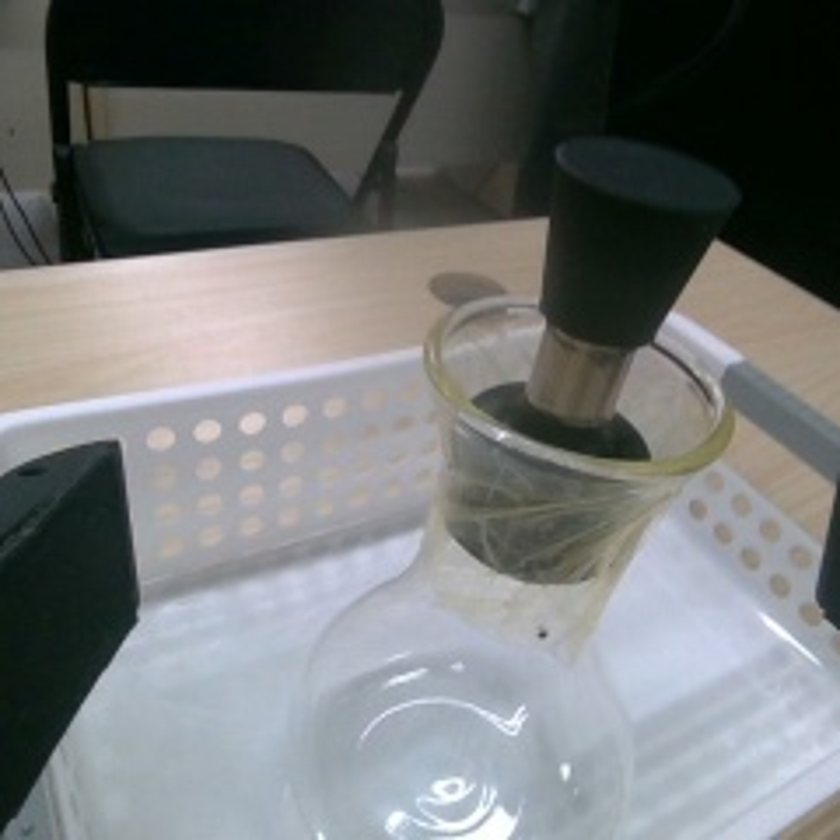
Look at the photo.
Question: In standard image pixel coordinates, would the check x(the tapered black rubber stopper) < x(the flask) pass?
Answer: No.

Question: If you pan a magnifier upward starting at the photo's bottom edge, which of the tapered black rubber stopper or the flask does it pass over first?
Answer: The flask.

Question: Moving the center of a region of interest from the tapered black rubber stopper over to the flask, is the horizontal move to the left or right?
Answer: Left.

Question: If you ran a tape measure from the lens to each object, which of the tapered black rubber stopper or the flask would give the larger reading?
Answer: The flask.

